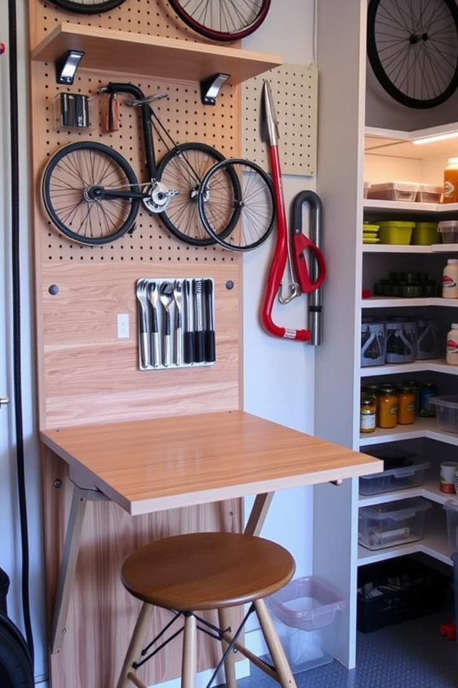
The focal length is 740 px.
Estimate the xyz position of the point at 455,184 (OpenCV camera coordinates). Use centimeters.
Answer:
(79, -56, 256)

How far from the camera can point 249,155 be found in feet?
8.02

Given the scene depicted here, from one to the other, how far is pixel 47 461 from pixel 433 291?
1518mm

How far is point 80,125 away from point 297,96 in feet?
2.73

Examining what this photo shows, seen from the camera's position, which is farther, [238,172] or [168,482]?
[238,172]

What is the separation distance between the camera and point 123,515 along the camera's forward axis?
2.30 meters

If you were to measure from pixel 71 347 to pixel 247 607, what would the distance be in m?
1.16

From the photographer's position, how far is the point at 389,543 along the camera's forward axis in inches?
107

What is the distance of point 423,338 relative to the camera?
9.20 ft

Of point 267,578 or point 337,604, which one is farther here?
point 337,604

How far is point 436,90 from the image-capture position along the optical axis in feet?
9.78

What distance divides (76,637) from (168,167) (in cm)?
146

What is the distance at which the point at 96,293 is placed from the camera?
2196mm

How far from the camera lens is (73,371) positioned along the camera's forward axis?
218 cm

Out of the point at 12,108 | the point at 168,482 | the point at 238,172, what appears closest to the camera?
the point at 168,482

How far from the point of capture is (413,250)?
260 centimetres

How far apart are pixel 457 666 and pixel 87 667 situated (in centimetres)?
127

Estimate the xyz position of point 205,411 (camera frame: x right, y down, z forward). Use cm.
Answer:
(-8, 22, 240)

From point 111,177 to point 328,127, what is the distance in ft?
2.68

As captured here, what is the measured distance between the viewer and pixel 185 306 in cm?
234

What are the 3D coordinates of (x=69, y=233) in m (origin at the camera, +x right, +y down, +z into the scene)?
(-0.45, -0.31, 2.08)

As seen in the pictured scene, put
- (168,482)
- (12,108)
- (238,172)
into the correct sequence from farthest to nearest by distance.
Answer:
(238,172), (12,108), (168,482)
